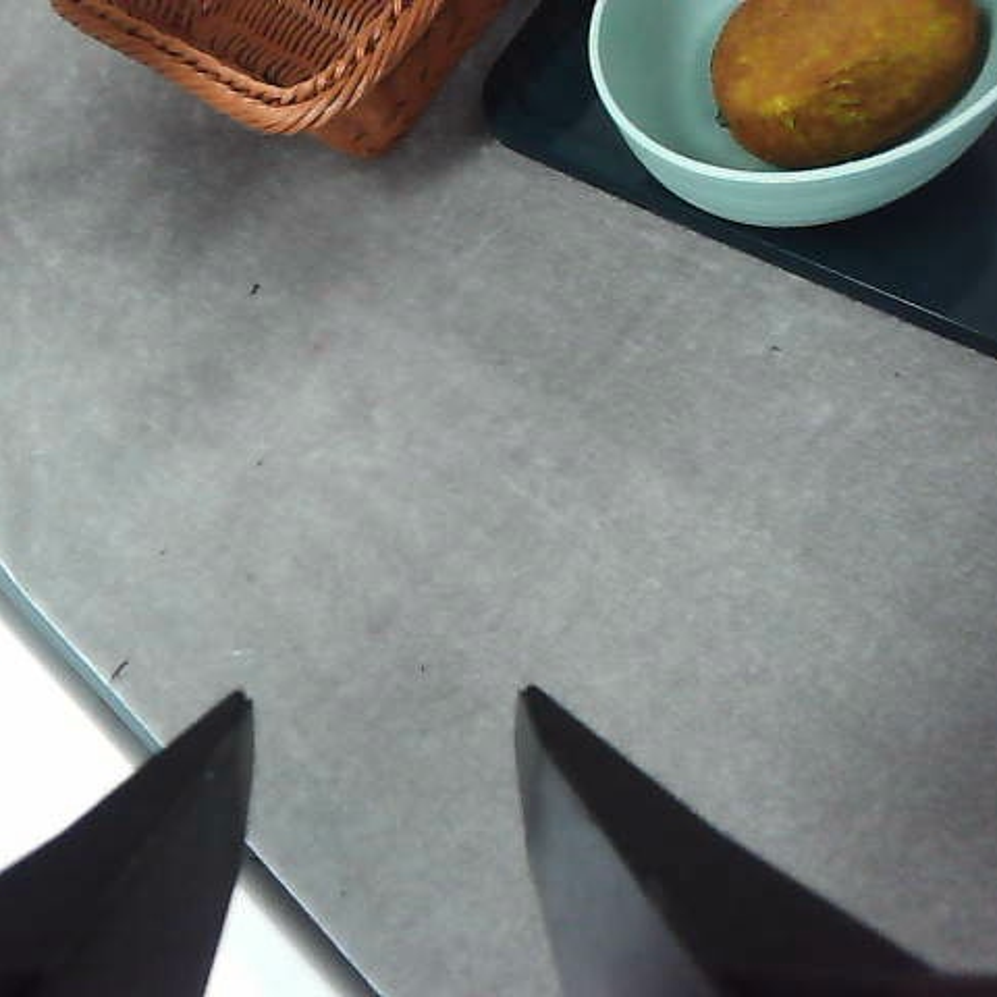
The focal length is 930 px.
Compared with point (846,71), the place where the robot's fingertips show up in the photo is lower.
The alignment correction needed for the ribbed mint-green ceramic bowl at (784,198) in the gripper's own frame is 11 centimeters to the right and 5 centimeters up.
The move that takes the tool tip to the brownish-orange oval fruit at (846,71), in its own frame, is 13 centimeters to the right, 9 centimeters up and 18 centimeters forward.
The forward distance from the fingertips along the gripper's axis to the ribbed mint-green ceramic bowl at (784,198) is 17 centimeters.
